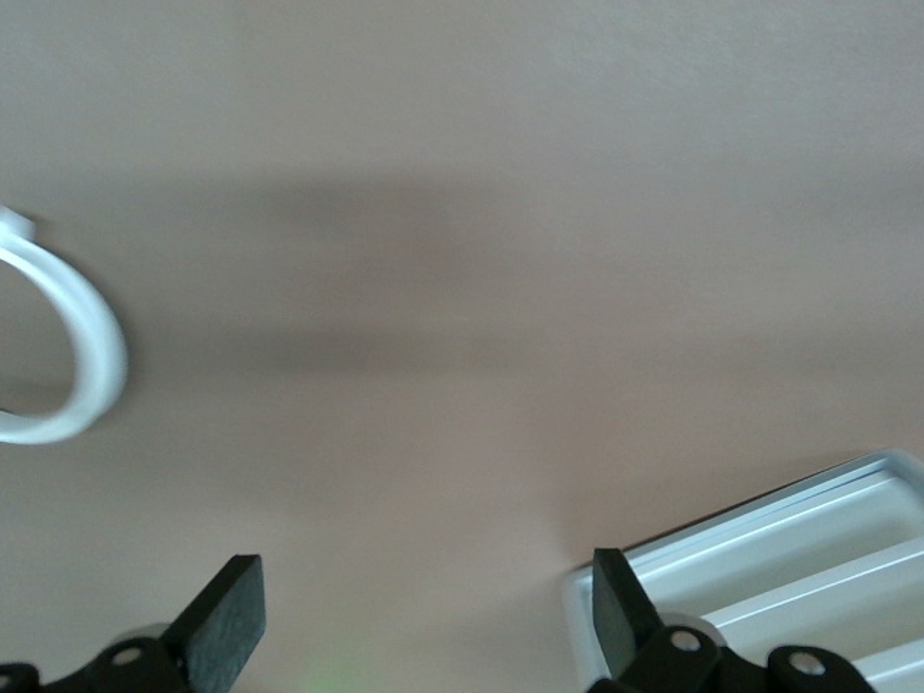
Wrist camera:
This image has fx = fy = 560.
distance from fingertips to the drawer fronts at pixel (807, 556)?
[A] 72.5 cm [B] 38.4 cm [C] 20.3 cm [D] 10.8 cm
[B]
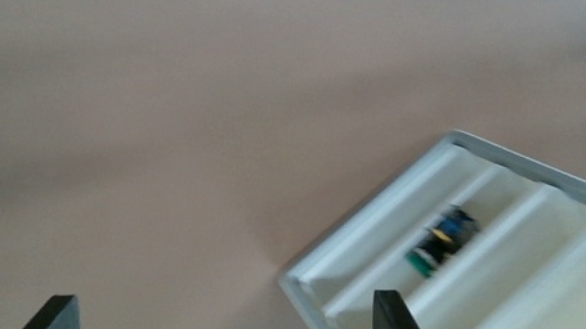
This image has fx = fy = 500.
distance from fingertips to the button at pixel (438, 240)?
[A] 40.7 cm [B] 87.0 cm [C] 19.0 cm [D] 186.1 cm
[A]
